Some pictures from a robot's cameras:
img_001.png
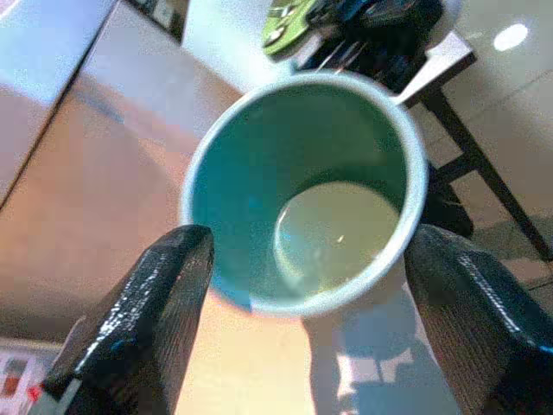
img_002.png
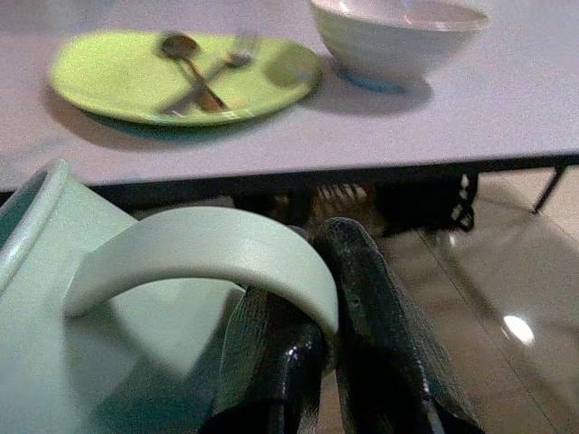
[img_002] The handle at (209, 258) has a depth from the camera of six centimetres.
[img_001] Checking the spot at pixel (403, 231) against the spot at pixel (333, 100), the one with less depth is the spot at pixel (403, 231).
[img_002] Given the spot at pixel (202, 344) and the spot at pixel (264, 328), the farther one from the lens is the spot at pixel (202, 344).
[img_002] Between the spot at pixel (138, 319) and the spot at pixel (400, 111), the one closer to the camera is the spot at pixel (138, 319).
